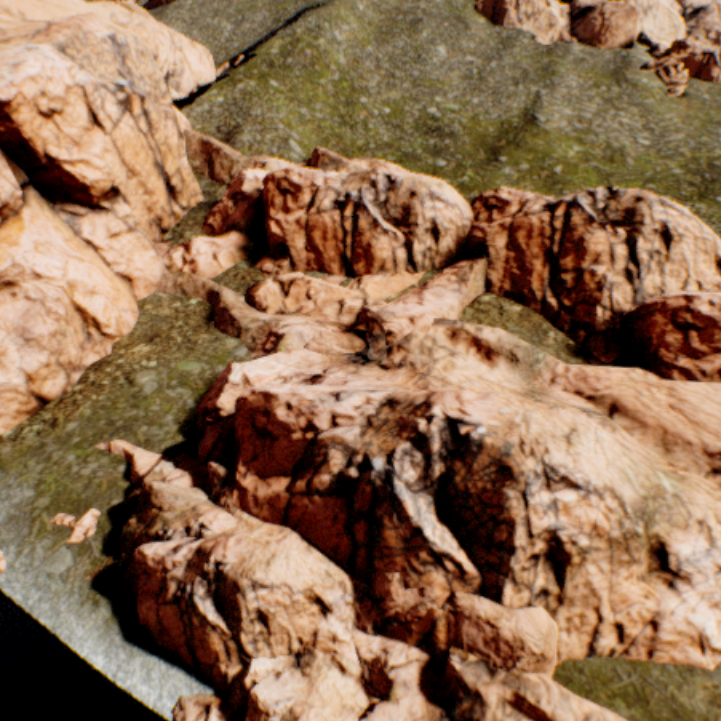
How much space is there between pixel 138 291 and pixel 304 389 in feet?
72.7

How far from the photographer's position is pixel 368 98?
6831cm

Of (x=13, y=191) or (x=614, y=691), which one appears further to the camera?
(x=13, y=191)

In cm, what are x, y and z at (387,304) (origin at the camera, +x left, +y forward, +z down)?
(-190, 3770, -402)

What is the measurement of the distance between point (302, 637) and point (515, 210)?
35.3 m

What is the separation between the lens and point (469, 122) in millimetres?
64400

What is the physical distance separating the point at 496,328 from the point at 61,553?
2671 centimetres

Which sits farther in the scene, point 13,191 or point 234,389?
point 13,191

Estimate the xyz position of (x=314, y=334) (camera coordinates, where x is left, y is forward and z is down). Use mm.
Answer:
(3090, 33302, -1616)

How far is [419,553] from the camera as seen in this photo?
1841 cm

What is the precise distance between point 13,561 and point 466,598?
19.6 metres

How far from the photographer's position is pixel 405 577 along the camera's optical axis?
1850cm

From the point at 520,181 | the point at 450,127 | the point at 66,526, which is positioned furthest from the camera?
the point at 450,127

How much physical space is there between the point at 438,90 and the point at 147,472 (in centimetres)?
6511

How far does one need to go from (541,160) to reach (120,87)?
1644 inches

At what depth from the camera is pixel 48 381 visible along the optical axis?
96.4 feet

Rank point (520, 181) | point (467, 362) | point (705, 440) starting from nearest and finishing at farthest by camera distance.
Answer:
point (705, 440) → point (467, 362) → point (520, 181)

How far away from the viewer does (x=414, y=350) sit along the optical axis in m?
29.7

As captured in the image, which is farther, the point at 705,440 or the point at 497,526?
the point at 705,440

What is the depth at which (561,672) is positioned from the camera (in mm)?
18839

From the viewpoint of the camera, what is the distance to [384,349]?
30697 millimetres

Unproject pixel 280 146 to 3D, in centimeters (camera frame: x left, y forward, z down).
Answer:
(886, 5633, -2329)

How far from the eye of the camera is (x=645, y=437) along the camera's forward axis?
26.4 metres
